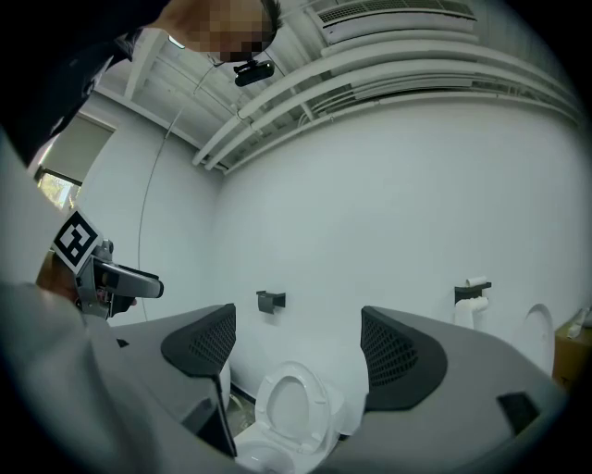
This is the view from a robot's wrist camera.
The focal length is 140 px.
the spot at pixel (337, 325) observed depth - 68.0 centimeters
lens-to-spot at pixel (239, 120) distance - 96.8 centimeters
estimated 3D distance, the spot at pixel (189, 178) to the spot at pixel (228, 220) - 78.4 centimeters
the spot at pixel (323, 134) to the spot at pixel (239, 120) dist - 76.4 centimeters
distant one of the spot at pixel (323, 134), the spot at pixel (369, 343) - the spot at pixel (323, 134)
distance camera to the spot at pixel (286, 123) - 136.8 centimeters
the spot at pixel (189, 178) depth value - 138.3 centimeters
